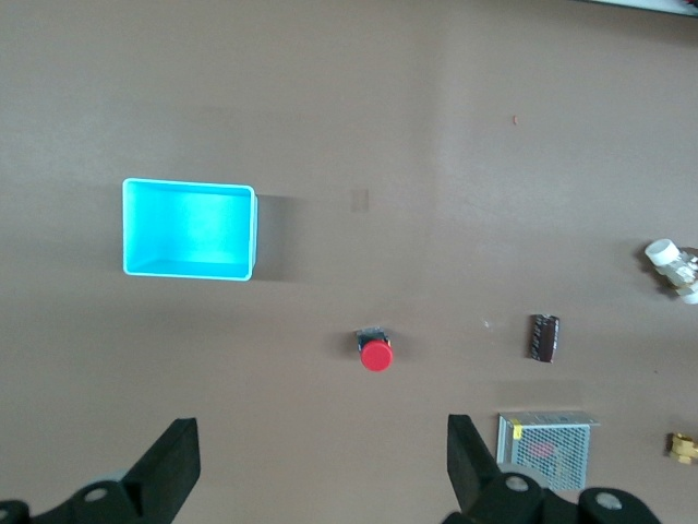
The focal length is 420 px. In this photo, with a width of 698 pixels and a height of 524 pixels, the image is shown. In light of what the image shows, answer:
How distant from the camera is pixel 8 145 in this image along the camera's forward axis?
518 mm

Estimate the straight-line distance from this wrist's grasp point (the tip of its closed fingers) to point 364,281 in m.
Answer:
0.411

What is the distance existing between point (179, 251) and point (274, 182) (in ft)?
0.503

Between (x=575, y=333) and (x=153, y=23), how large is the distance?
69.1 cm

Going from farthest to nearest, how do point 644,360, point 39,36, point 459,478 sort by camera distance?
point 644,360, point 39,36, point 459,478

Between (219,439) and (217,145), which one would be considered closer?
(217,145)

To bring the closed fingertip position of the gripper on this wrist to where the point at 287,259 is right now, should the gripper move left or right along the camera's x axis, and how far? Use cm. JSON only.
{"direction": "left", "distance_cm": 7.6}

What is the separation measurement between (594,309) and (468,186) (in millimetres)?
258

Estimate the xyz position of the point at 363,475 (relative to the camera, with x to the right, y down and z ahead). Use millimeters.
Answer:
(16, 303, 612)

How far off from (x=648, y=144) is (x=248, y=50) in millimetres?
545

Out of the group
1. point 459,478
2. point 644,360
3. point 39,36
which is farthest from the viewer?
point 644,360

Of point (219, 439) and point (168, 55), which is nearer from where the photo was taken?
point (168, 55)

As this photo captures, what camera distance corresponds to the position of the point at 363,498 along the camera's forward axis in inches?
24.27

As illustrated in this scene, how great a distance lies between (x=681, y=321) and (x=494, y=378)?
0.287m

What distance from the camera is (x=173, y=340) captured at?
56.6 centimetres

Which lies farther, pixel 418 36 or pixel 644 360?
pixel 644 360

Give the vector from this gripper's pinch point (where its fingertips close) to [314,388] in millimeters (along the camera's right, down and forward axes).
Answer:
(-42, 107, 424)

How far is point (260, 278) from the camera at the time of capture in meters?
0.562

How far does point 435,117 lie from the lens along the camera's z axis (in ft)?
1.796

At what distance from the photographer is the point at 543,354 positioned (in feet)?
1.912

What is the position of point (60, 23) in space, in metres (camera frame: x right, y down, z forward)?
(-0.350, -0.291, 0.503)

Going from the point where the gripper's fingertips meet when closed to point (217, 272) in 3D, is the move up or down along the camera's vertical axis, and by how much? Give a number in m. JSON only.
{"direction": "up", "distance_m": 0.055}

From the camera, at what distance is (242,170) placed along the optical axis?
1.776ft

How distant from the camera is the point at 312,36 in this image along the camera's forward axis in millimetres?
524

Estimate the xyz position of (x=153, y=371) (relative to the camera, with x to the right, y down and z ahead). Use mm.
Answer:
(-270, 142, 570)

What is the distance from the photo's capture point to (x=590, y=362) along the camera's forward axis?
61.1cm

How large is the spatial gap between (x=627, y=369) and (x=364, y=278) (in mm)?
413
